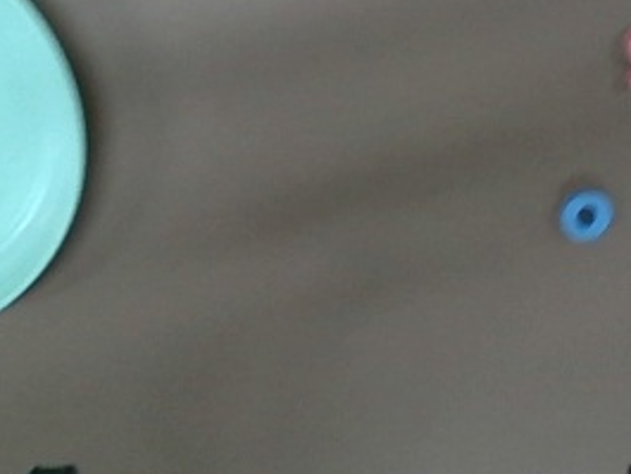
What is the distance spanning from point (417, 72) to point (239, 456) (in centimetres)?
22.0

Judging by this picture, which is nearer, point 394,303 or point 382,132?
point 382,132

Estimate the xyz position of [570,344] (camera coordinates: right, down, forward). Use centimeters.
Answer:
(13.5, 5.6, 48.4)

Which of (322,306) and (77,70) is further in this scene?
(322,306)

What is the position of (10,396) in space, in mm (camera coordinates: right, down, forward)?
(-148, 77, 480)

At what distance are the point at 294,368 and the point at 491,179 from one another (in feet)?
0.45

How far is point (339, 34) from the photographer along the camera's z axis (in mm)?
417

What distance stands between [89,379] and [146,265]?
0.222ft

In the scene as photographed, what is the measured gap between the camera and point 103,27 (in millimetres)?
412

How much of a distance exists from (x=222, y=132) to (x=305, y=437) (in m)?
0.17

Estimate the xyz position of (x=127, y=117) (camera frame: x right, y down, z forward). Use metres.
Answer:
(-0.085, -0.055, 0.429)

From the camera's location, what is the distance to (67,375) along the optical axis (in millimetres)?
477

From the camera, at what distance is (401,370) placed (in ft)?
1.59

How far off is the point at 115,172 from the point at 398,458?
21.2cm

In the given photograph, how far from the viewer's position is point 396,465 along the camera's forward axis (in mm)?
507

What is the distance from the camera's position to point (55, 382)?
18.82 inches

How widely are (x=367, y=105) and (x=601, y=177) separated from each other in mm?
124

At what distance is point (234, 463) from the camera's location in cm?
50.1

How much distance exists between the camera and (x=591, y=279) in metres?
0.47

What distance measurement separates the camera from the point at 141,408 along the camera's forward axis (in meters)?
0.49
